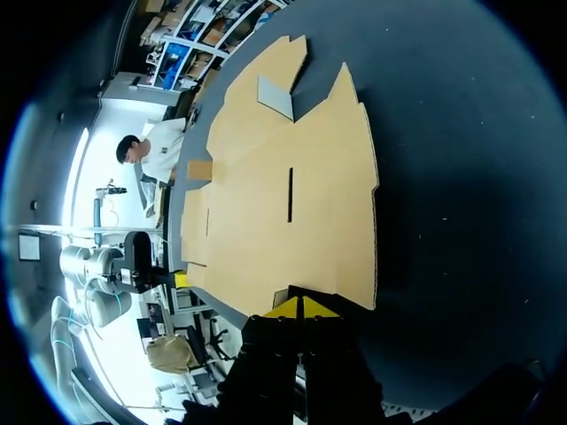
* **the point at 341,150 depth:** 4.3 in.
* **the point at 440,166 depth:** 2.8 in.
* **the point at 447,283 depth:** 2.6 in.
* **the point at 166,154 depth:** 46.4 in.
